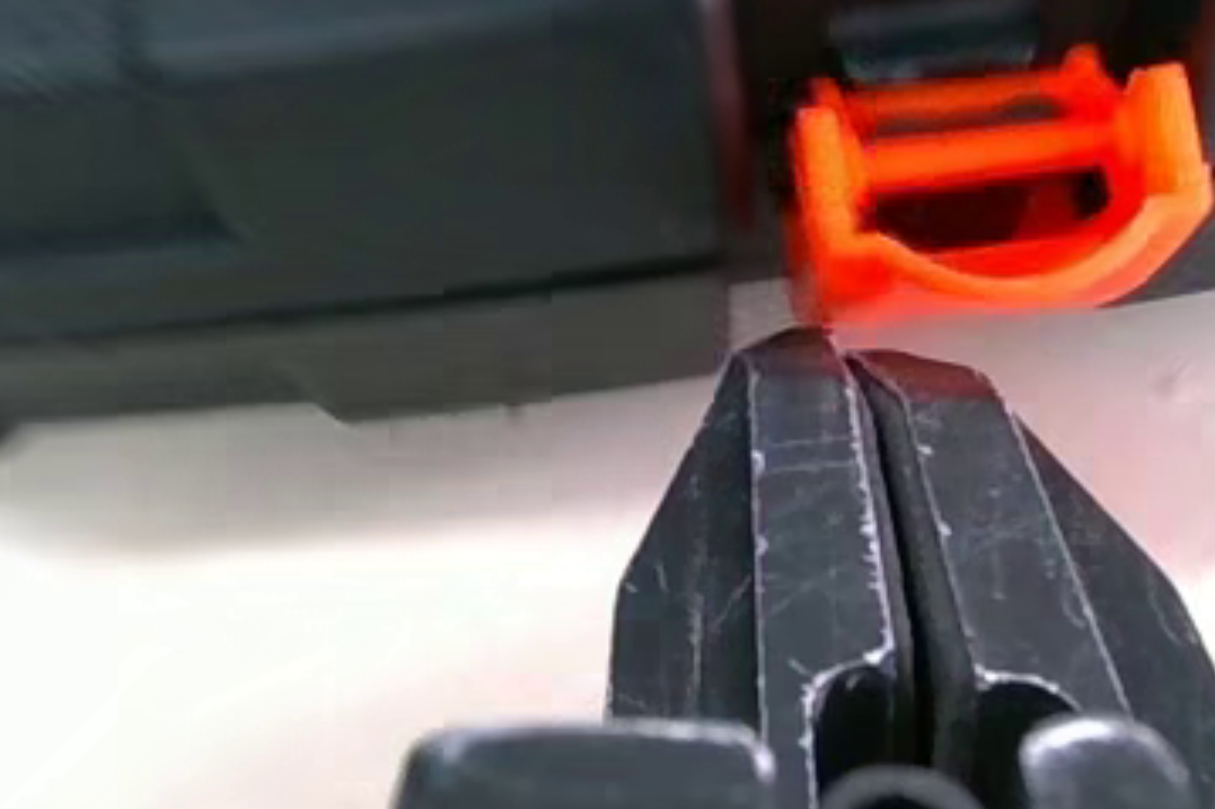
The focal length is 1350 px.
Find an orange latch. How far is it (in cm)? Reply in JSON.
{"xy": [1020, 187], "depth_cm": 10.0}
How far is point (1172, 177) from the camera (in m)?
0.09
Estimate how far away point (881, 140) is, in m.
0.10
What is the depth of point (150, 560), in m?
0.13
